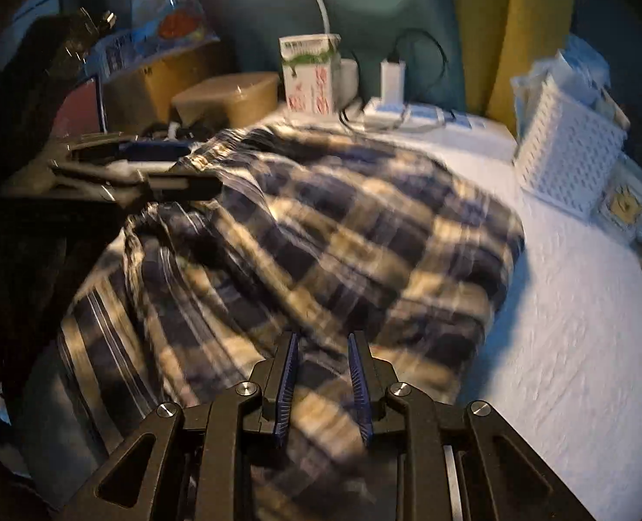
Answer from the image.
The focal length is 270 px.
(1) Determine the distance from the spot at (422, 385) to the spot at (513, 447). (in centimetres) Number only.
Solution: 5.2
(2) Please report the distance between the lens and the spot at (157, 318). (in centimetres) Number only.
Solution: 11.5
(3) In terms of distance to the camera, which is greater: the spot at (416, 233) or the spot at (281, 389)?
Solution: spot at (416, 233)
